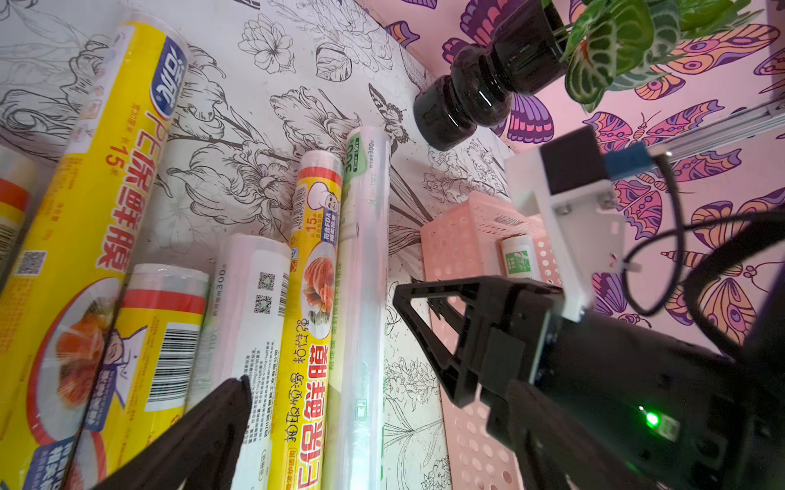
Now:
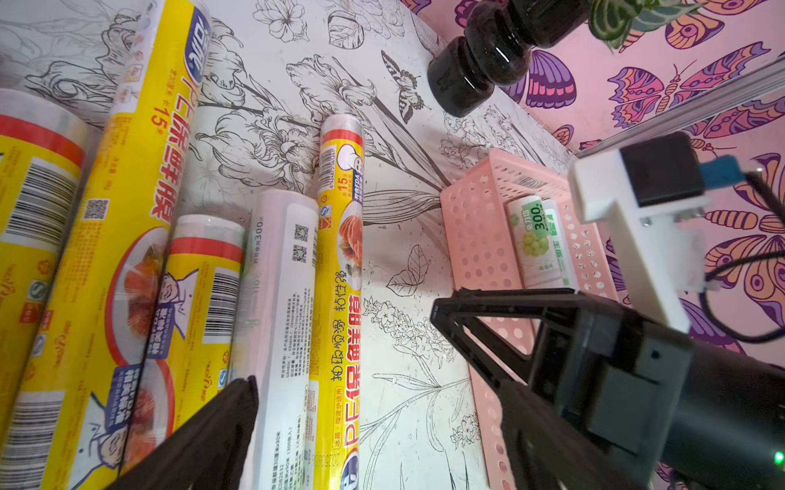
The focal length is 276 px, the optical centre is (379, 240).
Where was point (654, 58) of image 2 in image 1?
[624, 106]
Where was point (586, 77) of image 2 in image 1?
[562, 117]
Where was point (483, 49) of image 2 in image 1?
[467, 91]
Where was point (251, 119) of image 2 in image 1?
[229, 152]
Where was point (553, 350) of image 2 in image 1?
moved
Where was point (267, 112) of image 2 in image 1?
[247, 145]
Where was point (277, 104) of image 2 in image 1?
[259, 137]
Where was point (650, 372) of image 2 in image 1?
moved
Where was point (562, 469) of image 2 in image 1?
on the gripper
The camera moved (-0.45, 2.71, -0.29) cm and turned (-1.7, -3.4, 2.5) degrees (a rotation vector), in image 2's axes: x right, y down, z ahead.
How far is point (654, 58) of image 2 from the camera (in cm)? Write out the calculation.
Match in image 1: (624, 106)
Lens distortion: small, but non-square pixels can throw off triangulation
Depth by eye ≈ 48.9 cm
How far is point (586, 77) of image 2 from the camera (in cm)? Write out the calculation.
Match in image 1: (562, 117)
Lens distortion: small, but non-square pixels can throw off triangulation
Depth by eye ≈ 53.0 cm
